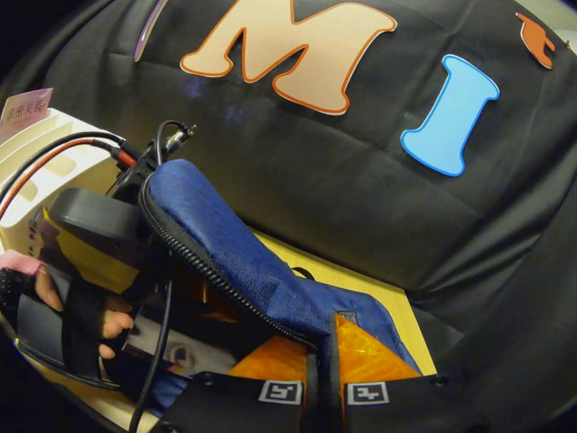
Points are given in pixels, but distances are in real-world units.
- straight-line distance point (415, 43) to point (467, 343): 97.1 cm
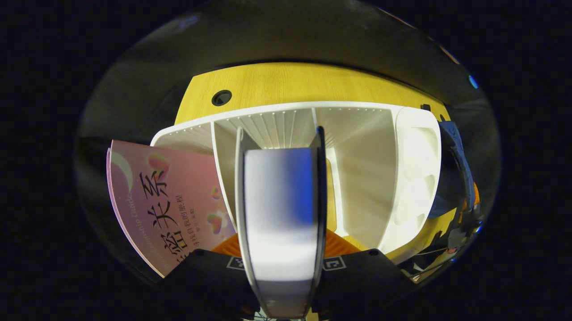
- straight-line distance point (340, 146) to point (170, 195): 27.3 cm
